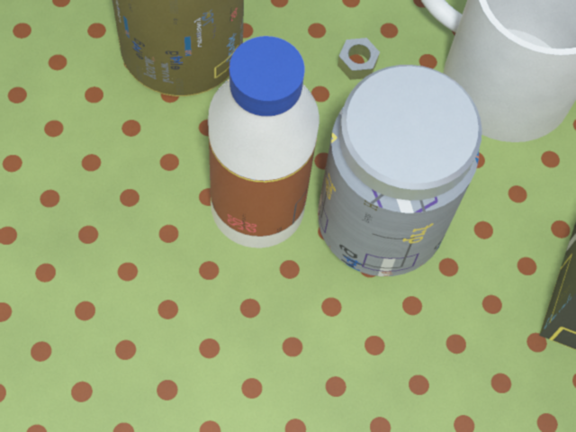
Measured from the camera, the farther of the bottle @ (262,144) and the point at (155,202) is the point at (155,202).
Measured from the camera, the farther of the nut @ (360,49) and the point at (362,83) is the nut @ (360,49).
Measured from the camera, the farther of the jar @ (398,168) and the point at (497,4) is the point at (497,4).
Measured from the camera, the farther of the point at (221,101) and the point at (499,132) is the point at (499,132).
